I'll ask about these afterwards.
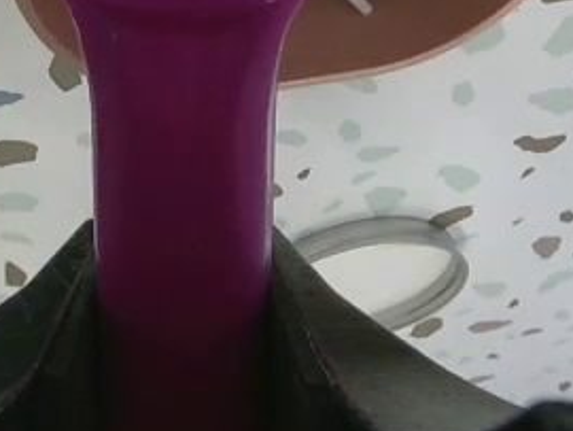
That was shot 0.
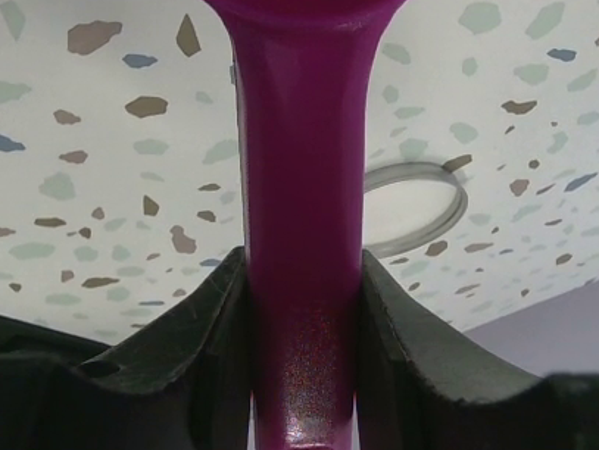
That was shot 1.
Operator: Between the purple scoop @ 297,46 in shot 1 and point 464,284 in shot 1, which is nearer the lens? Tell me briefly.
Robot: The purple scoop @ 297,46 in shot 1, I think.
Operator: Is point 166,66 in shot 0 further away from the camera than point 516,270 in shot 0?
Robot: No
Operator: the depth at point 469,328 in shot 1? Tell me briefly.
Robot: Approximately 0.569 m.
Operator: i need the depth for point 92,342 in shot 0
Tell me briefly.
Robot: 0.099 m, roughly.
